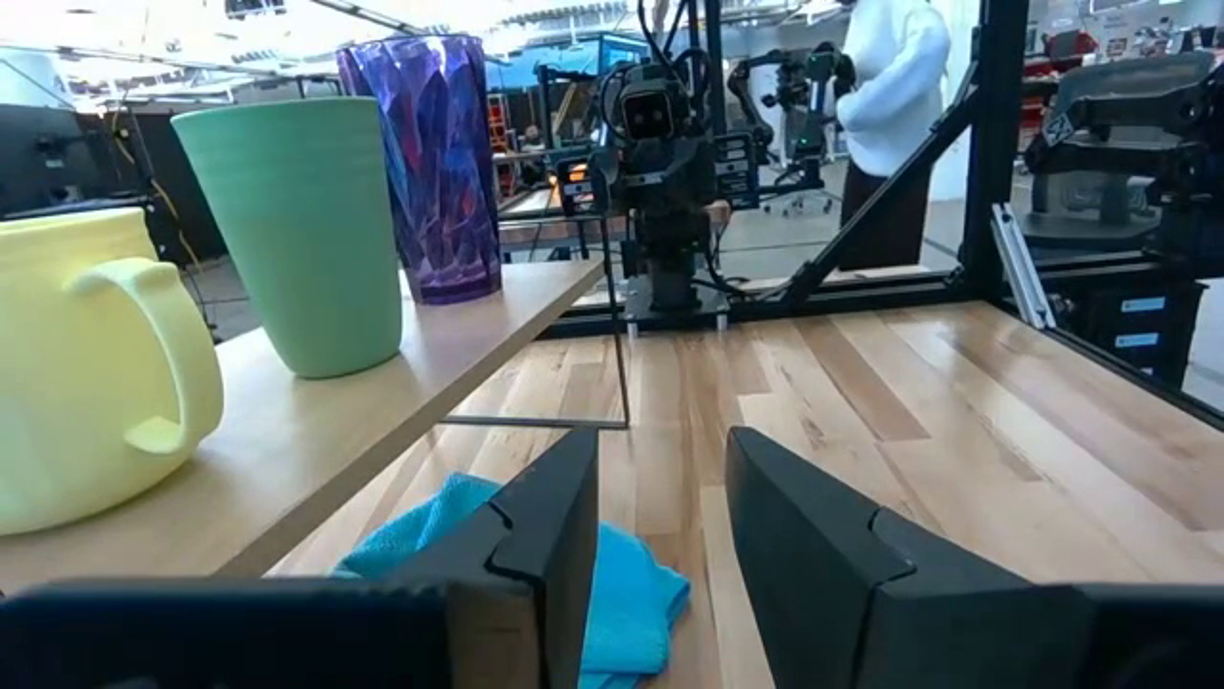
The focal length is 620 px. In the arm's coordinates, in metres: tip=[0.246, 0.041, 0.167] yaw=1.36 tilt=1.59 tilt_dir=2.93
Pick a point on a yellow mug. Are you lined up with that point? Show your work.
Yellow mug: at (108, 356)
Going straight down, the gripper lands: below the picture
Error right in the picture ≈ -0.162 m
Error up in the picture ≈ 0.076 m
Picture right, in the arm's axes = (cos(yaw), sin(yaw)) = (cos(1.36), sin(1.36)) = (0.209, 0.978)
Picture up, in the arm's axes = (-sin(yaw), cos(yaw)) = (-0.978, 0.209)
Move = error right · picture right + error up · picture up = -0.162 · (0.209, 0.978) + 0.076 · (-0.978, 0.209) = (-0.108, -0.143) m
Goal = tip + move = (0.246, 0.041) + (-0.108, -0.143) = (0.138, -0.102) m
Distance to move = √((-0.108)² + (-0.143)²) = 0.179 m
Lined up (within 0.02 m)? 0.179 ≥ 0.02, so no
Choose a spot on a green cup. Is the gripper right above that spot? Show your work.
Green cup: at (287, 155)
Going straight down, the gripper lands: below the picture
Error right in the picture ≈ -0.139 m
Error up in the picture ≈ 0.169 m
Picture right, in the arm's axes = (cos(yaw), sin(yaw)) = (cos(1.36), sin(1.36)) = (0.209, 0.978)
Picture up, in the arm's axes = (-sin(yaw), cos(yaw)) = (-0.978, 0.209)
Move = error right · picture right + error up · picture up = -0.139 · (0.209, 0.978) + 0.169 · (-0.978, 0.209) = (-0.194, -0.101) m
Goal = tip + move = (0.246, 0.041) + (-0.194, -0.101) = (0.052, -0.060) m
Distance to move = √((-0.194)² + (-0.101)²) = 0.219 m
Lined up (within 0.02 m)? 0.219 ≥ 0.02, so no
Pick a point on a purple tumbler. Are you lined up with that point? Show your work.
Purple tumbler: at (417, 73)
Going straight down, the gripper lands: below the picture
Error right in the picture ≈ -0.117 m
Error up in the picture ≈ 0.301 m
Picture right, in the arm's axes = (cos(yaw), sin(yaw)) = (cos(1.36), sin(1.36)) = (0.209, 0.978)
Picture up, in the arm's axes = (-sin(yaw), cos(yaw)) = (-0.978, 0.209)
Move = error right · picture right + error up · picture up = -0.117 · (0.209, 0.978) + 0.301 · (-0.978, 0.209) = (-0.319, -0.052) m
Goal = tip + move = (0.246, 0.041) + (-0.319, -0.052) = (-0.073, -0.011) m
Distance to move = √((-0.319)² + (-0.052)²) = 0.323 m
Lined up (within 0.02 m)? 0.323 ≥ 0.02, so no
